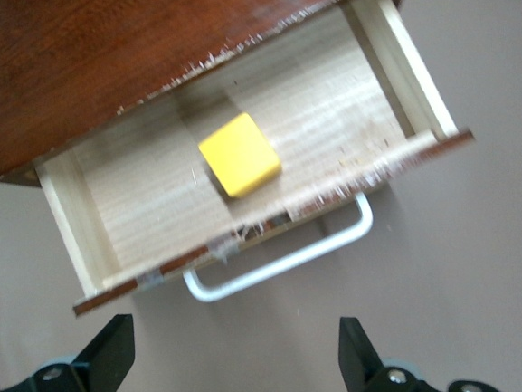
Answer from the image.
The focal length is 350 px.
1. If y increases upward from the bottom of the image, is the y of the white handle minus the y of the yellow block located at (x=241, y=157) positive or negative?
negative
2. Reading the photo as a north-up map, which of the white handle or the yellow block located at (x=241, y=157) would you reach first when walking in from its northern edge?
the yellow block
